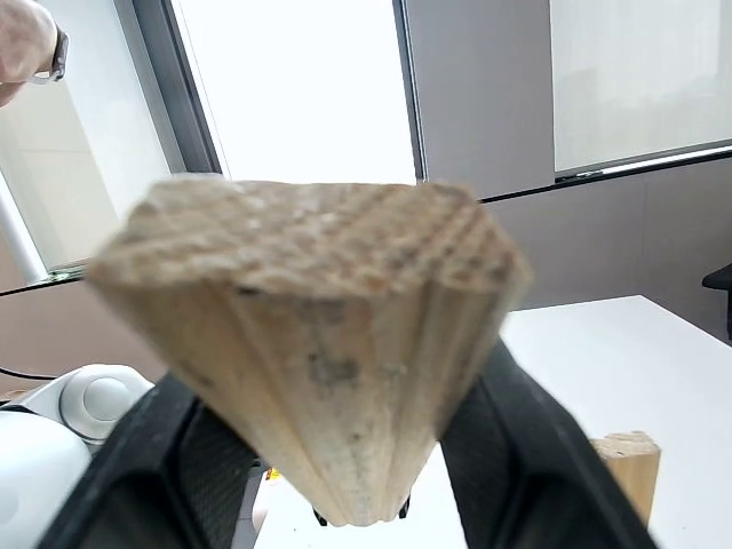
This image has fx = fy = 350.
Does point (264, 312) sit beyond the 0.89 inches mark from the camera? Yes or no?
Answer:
yes
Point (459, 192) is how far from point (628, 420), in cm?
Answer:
62.3 centimetres
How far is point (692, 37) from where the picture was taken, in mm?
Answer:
1193 millimetres
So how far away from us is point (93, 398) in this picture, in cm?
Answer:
28.6 centimetres
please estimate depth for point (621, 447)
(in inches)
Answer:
8.7 inches
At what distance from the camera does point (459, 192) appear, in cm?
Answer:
6.1 centimetres
